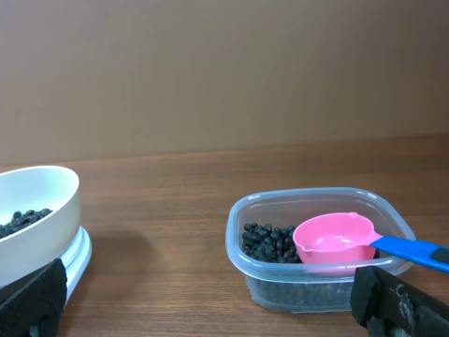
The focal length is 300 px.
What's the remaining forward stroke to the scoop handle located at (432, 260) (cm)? about 8.6 centimetres
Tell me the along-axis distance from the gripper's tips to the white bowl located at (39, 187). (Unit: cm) about 27.5 centimetres
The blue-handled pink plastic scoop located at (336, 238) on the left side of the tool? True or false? false
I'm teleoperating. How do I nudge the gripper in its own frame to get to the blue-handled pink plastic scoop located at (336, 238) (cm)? right 11.8 centimetres, then down 11.3 centimetres, then forward 16.8 centimetres
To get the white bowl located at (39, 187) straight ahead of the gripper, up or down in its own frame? down
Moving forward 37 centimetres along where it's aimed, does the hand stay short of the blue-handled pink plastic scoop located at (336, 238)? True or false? false
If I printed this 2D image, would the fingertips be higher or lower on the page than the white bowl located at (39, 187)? lower
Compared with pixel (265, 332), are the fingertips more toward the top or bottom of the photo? top
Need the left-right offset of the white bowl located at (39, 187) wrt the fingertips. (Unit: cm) left 23.0 centimetres
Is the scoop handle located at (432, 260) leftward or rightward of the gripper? right
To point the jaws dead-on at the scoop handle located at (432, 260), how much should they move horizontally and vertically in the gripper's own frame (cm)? right 14.5 centimetres, then down 6.8 centimetres
